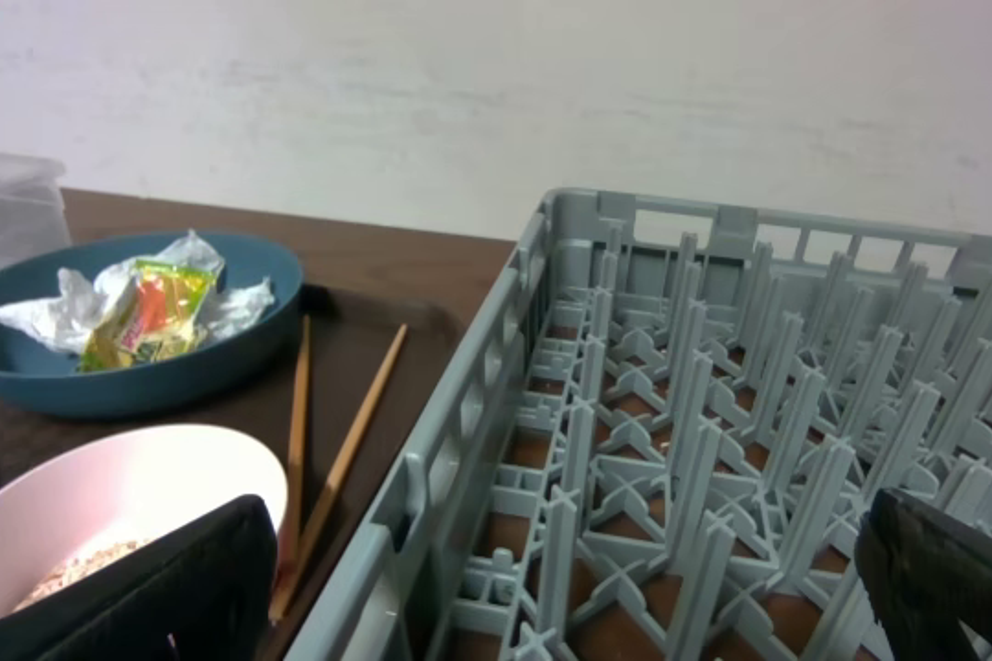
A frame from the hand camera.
- jaw tip to the brown serving tray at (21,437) distance (centimetres): 38.5
